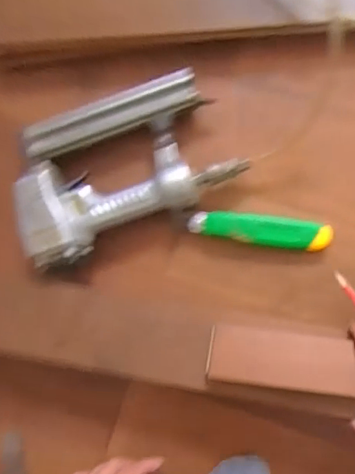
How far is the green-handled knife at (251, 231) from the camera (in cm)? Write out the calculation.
Opposite edges: (187, 221), (332, 239)
Actual size across the view ≈ 16.9 cm
Size in pixels = √((332 − 187)² + (239 − 221)²) = 146 px
Focal length ≈ 460 px
Depth = focal length × actual size / size in pixels = 460 × 16.9 / 146 = 53.2 cm
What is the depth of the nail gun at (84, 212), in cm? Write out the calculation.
Opposite edges: (31, 261), (247, 159)
Actual size across the view ≈ 26.6 cm
Size in pixels = √((247 − 31)² + (261 − 159)²) = 239 px
Depth = focal length × actual size / size in pixels = 460 × 26.6 / 239 = 51.2 cm
